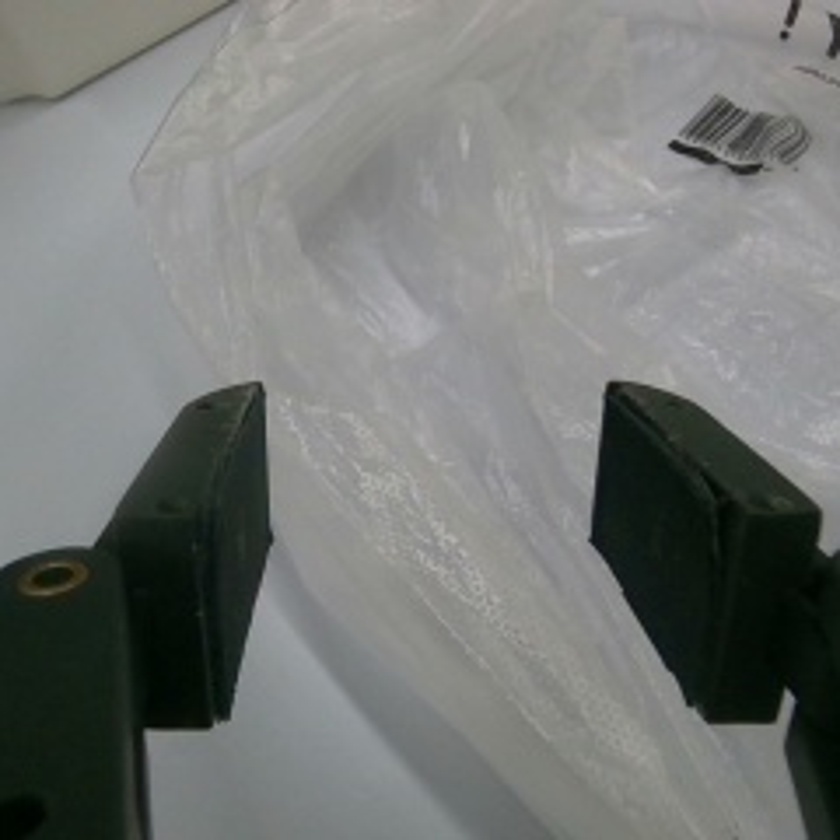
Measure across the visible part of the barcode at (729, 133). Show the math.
True span ≈ 3.3 cm
Edges: (690, 122), (801, 153)
Span in pixels = √((801 - 690)² + (153 - 122)²) = 115 px
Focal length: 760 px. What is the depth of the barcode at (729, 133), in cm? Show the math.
Depth = focal length · true span / span in pixels = 760 · 3.3 / 115 = 21.8 cm
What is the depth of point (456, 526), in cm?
17.2
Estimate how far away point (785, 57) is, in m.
0.239
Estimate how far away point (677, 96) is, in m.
0.239
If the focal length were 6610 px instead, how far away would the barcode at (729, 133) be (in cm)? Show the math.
Depth = focal length · true span / span in pixels = 6610 · 3.3 / 115 = 189.7 cm
